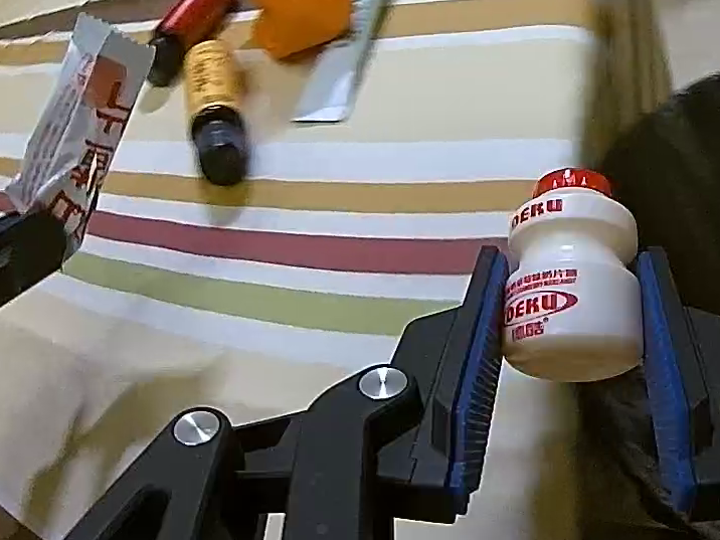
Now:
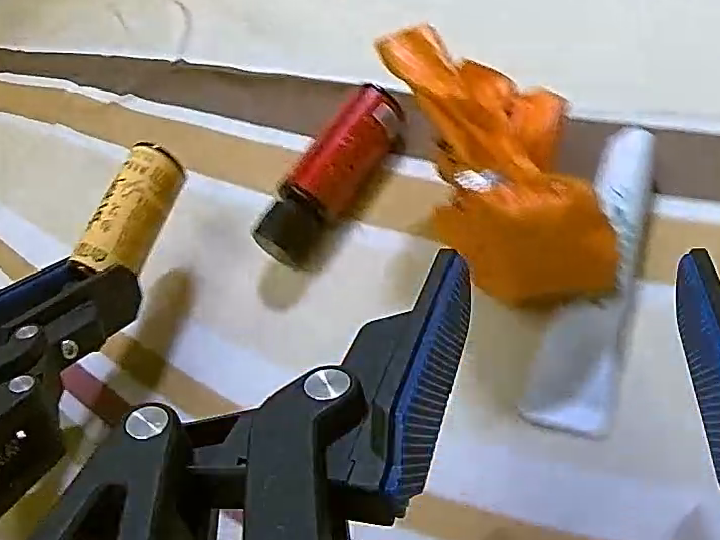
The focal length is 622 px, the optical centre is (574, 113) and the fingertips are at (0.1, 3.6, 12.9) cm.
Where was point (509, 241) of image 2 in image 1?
[277, 17]
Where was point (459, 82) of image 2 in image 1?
out of view
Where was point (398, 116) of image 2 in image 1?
out of view
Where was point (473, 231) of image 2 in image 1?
[268, 29]
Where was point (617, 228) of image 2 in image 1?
[357, 4]
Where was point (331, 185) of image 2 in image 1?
[189, 26]
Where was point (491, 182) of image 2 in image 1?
out of view
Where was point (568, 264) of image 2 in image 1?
[317, 22]
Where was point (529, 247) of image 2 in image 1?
[289, 17]
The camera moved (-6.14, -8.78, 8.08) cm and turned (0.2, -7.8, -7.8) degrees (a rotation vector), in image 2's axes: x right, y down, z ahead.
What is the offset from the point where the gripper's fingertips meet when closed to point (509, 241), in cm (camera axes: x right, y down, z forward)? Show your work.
In image 1: (277, 17)
Lens distortion: too large to triangulate
Depth ≈ 14.9 cm
Right of the camera = (x - centre x) * depth / focal length = (509 - 574) * 14.9 / 622 = -1.6 cm
Down from the camera = (y - centre y) * depth / focal length = (241 - 113) * 14.9 / 622 = 3.1 cm
From the fingertips = (right, down, depth) - fingertips = (-1.6, 3.1, 14.9) - (0.1, 3.6, 12.9) = (-1.7, -0.5, 2.0) cm
Between the fingers? no
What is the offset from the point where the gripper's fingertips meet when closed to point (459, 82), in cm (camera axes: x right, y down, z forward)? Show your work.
In image 1: out of view, so can't triangulate
Depth ≈ 16.9 cm
Right of the camera = (x - centre x) * depth / focal length = (459 - 574) * 16.9 / 622 = -3.1 cm
Down from the camera = (y - centre y) * depth / focal length = (82 - 113) * 16.9 / 622 = -0.8 cm
From the fingertips = (right, down, depth) - fingertips = (-3.1, -0.8, 16.9) - (0.1, 3.6, 12.9) = (-3.2, -4.4, 4.0) cm
Between the fingers? no
